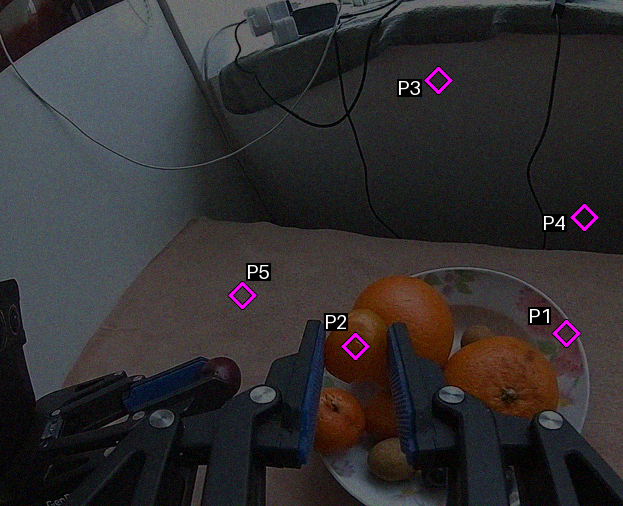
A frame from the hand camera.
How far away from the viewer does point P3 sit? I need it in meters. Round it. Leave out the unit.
0.31

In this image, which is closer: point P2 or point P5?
point P2

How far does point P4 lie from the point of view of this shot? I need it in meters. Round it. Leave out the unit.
0.31

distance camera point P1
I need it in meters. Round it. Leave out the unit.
0.16

